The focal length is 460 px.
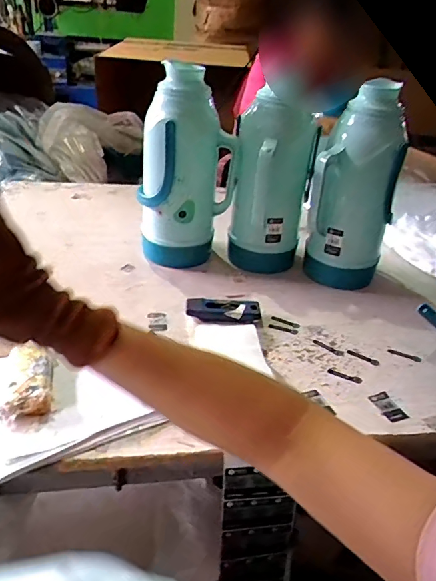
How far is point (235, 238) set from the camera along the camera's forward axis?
3.389 ft

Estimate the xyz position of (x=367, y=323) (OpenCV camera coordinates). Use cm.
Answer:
(28.0, 6.2, 87.0)

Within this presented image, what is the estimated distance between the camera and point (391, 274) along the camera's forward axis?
3.423ft

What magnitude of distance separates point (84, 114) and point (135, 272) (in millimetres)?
1072

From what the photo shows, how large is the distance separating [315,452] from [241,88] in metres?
1.890

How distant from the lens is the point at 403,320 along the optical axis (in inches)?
35.01

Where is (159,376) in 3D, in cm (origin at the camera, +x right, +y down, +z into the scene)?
(-4.2, 6.2, 33.4)

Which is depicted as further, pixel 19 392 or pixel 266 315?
pixel 266 315

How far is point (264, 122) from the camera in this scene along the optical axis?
93.1 cm

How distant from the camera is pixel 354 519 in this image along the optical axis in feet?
0.961

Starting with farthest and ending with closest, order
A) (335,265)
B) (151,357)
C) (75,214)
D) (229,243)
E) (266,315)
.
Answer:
(75,214)
(229,243)
(335,265)
(266,315)
(151,357)

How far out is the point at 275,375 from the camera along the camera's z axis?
73.0cm

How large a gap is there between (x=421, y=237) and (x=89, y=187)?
944mm

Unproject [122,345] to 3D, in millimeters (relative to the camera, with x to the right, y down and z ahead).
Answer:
(-67, 38, 323)

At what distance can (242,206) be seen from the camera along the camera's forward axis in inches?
39.06

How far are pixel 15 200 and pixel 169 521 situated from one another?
0.857 m

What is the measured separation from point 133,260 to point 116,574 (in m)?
0.758

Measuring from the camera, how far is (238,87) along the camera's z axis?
198.2 cm

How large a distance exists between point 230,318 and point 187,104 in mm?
423

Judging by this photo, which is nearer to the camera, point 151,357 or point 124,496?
point 151,357

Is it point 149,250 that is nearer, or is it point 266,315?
point 266,315

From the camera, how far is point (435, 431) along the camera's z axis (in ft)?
2.113

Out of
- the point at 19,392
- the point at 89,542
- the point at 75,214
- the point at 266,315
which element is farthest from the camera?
the point at 75,214
